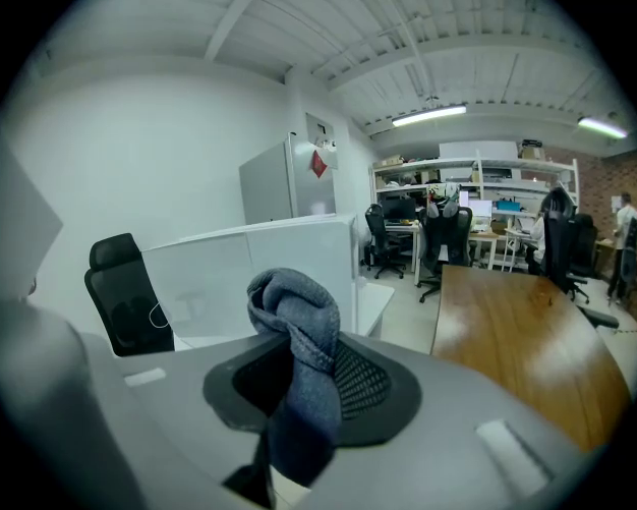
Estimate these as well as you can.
Between point column 312, row 354 and point column 325, row 319, what's the distance (metres)? Tell me briefly. Answer: approx 0.024 m
Could you check which is nearer to the camera, point column 294, row 148 or point column 312, row 354? Tell me briefly. Answer: point column 312, row 354
Point column 416, row 328 and point column 325, row 319: which one is nearer to the camera? Answer in a sentence. Answer: The closer one is point column 325, row 319.
